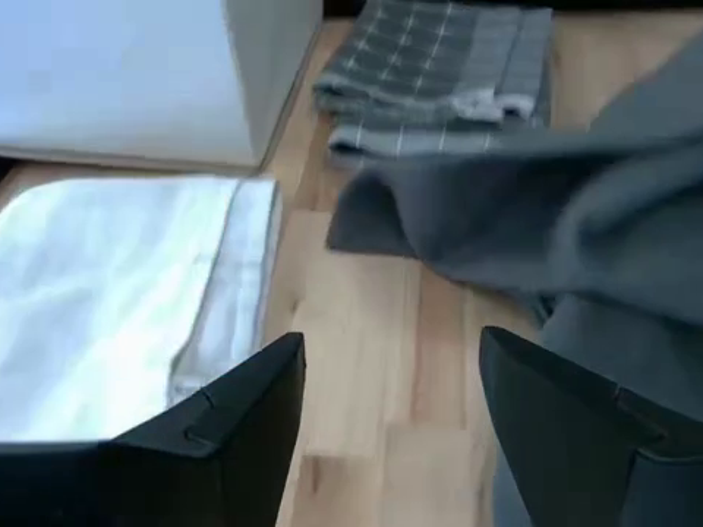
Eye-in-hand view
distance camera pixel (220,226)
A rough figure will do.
12 in

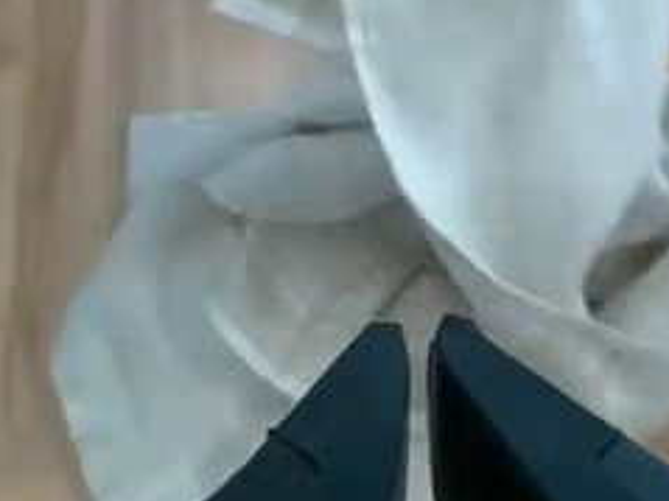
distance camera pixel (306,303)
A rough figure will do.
16 in

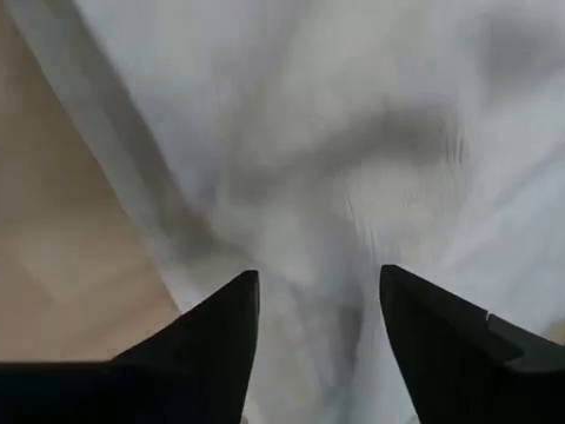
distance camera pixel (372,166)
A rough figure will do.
5 in

